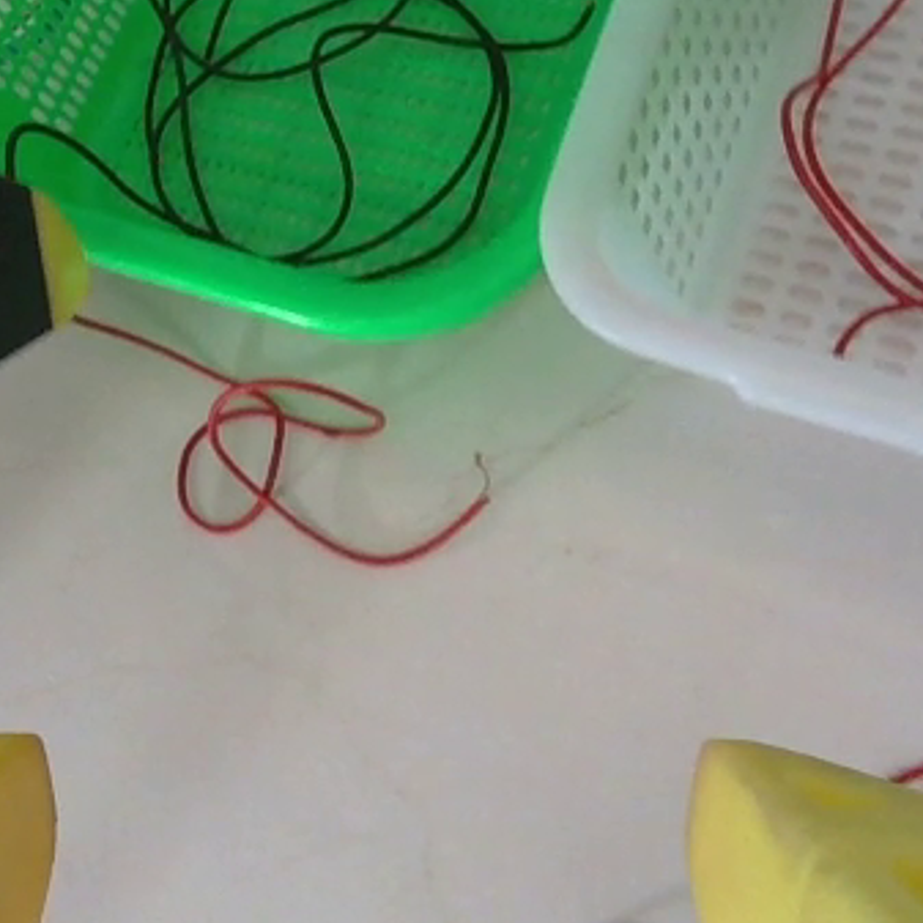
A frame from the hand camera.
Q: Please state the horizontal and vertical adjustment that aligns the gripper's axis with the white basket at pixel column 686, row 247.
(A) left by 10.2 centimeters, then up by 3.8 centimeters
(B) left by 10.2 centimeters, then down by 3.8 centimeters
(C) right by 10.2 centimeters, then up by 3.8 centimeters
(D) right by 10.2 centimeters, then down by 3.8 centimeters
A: (D) right by 10.2 centimeters, then down by 3.8 centimeters
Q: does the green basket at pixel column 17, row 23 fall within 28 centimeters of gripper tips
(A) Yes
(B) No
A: (B) No
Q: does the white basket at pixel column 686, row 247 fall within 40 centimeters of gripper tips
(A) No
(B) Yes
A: (B) Yes
